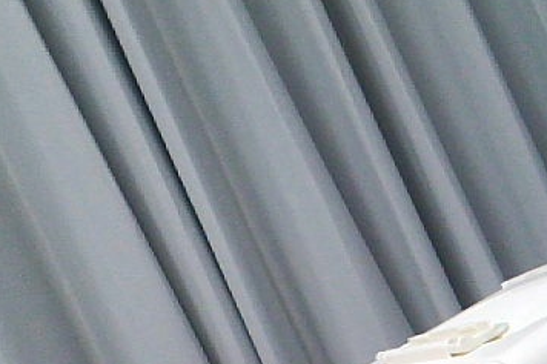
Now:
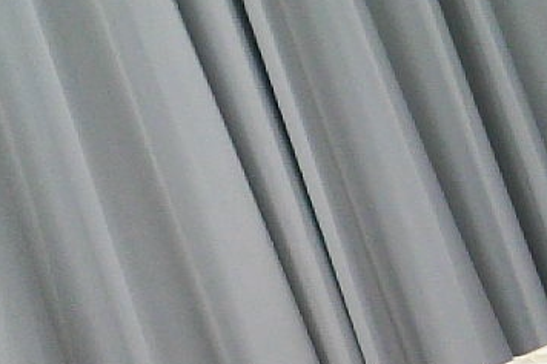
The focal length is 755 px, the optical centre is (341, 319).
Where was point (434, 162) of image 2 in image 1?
[316, 142]
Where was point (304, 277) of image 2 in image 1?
[186, 275]
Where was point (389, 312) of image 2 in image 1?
[283, 305]
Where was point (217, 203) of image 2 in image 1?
[79, 201]
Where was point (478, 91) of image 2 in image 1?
[356, 65]
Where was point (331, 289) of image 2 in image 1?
[216, 286]
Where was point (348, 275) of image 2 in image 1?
[233, 269]
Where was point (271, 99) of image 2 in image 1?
[130, 82]
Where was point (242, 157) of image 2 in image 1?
[103, 148]
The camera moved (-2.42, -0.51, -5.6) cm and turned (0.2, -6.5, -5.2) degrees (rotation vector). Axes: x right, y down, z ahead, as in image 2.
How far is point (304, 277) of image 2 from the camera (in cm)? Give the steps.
Same point in image 1: (186, 275)
Lens distortion: small
Without the rotation = (186, 275) rotated by (-0.2, 6.5, 5.2) degrees = (278, 269)
Shift in x = 278 - 304 = -26 px
Pixels from centre = 278 - 341 = -63 px
Depth = (focal length · move right - pixels from centre · move ahead) / shift = (755 · (-2.42) - (-63) · (-5.6)) / (-26) = (-1827.1 - 352.8) / (-26) = -2179.9 / (-26) = 83.8 cm
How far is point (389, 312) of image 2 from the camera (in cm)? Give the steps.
Same point in image 1: (283, 305)
Lens distortion: small
Without the rotation = (283, 305) rotated by (-0.2, 6.5, 5.2) degrees = (370, 306)
Shift in x = 370 - 389 = -19 px
Pixels from centre = 370 - 341 = 29 px
Depth = (focal length · move right - pixels from centre · move ahead) / shift = (755 · (-2.42) - 29 · (-5.6)) / (-19) = (-1827.1 - (-162.4)) / (-19) = -1664.7 / (-19) = 87.6 cm
